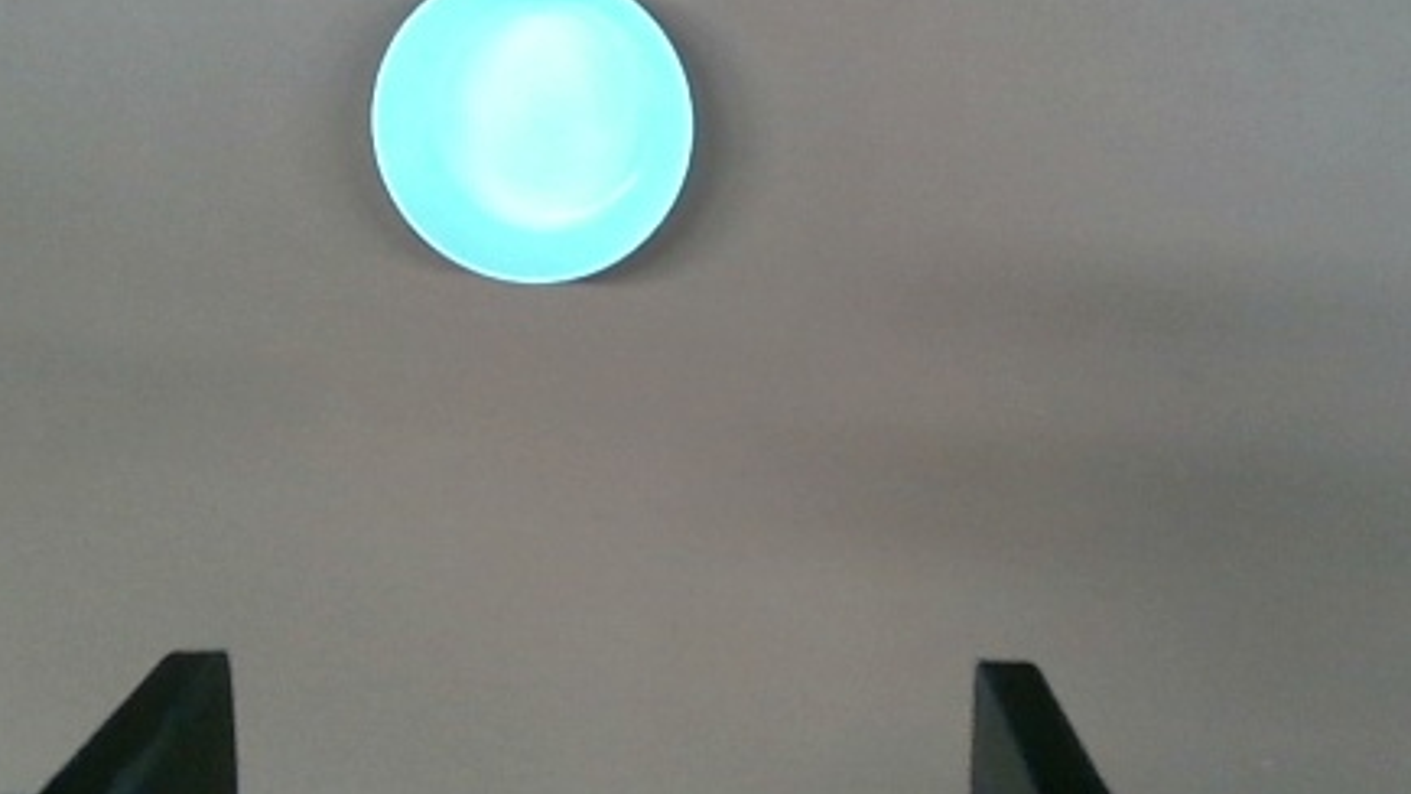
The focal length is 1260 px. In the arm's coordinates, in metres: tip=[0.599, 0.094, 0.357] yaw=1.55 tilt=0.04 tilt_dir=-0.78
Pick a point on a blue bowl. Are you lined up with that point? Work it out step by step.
Blue bowl: pixel (534, 128)
Where the gripper would land: (688, 247)
Gap right in the picture ≈ -0.061 m
Gap up in the picture ≈ 0.050 m
Picture right, in the arm's axes = (cos(yaw), sin(yaw)) = (cos(1.55), sin(1.55)) = (0.021, 1.000)
Picture up, in the arm's axes = (-sin(yaw), cos(yaw)) = (-1.000, 0.021)
Move = gap right * picture right + gap up * picture up = -0.061 * (0.021, 1.000) + 0.050 * (-1.000, 0.021) = (-0.051, -0.060) m
Target = tip + move = (0.599, 0.094) + (-0.051, -0.060) = (0.548, 0.034) m
Distance to move = sqrt((-0.051)^2 + (-0.060)^2) = 0.079 m
Lined up (within 0.02 m)? 0.079 >= 0.02, so no
